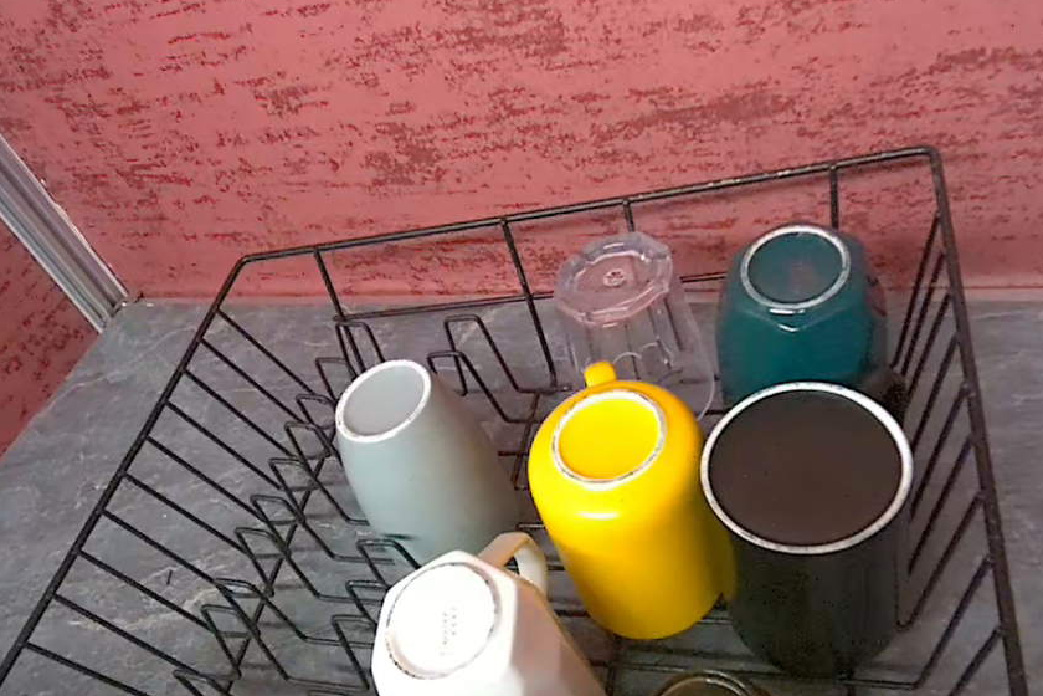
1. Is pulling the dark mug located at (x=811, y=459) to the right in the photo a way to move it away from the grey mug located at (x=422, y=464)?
yes
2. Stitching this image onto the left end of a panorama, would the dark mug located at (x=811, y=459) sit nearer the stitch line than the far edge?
yes
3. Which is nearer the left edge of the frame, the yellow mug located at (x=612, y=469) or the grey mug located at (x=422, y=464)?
the grey mug
